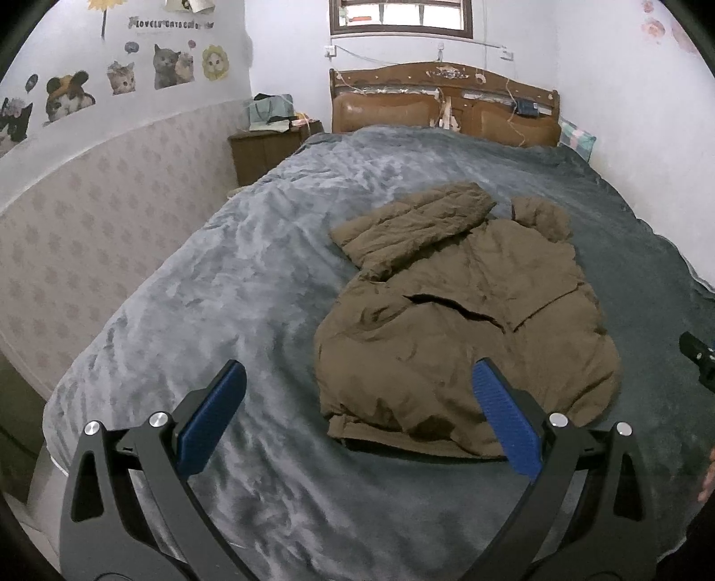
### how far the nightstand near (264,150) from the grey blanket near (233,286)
About 166.7 cm.

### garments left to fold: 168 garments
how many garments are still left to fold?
there are 168 garments left to fold.

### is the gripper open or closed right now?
it's open

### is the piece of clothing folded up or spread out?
it's mostly spread out, with one sleeve folded across the top.

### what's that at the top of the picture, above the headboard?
it's a window with a dark frame.

